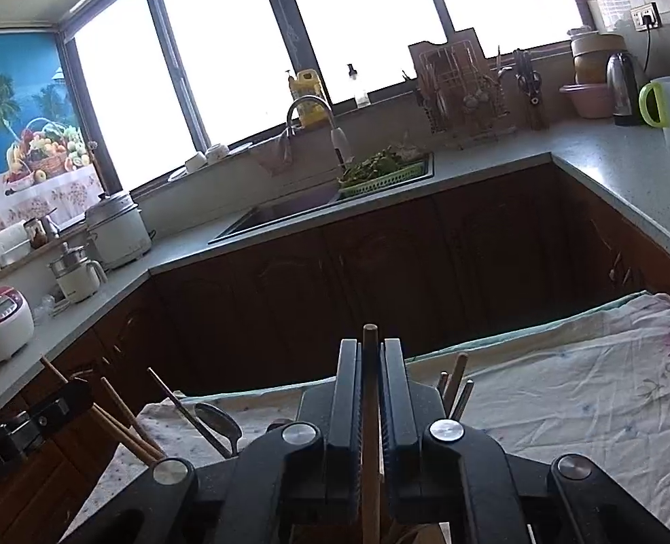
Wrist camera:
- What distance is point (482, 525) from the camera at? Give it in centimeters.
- Approximately 5.4 cm.
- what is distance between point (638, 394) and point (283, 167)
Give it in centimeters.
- approx 162.8 cm
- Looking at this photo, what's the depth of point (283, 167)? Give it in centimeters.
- That's 175.0 cm.
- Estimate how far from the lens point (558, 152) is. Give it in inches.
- Estimated at 37.8 in.
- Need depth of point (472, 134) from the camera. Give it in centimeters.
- Around 140.3 cm.
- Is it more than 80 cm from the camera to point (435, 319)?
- yes
